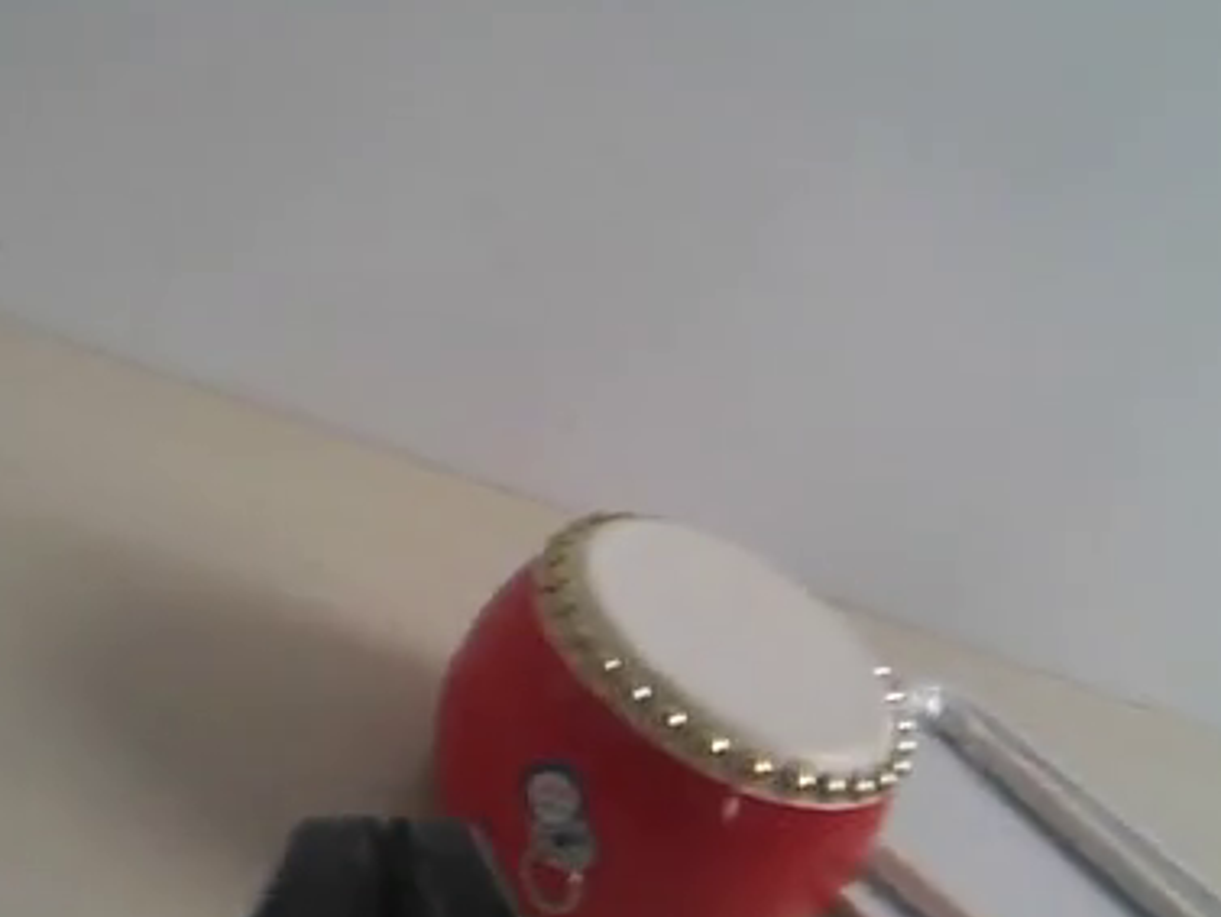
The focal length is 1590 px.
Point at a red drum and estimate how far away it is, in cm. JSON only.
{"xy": [672, 743], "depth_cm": 44.3}
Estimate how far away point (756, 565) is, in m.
0.532
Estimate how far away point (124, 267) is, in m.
0.660
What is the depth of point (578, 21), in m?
0.607
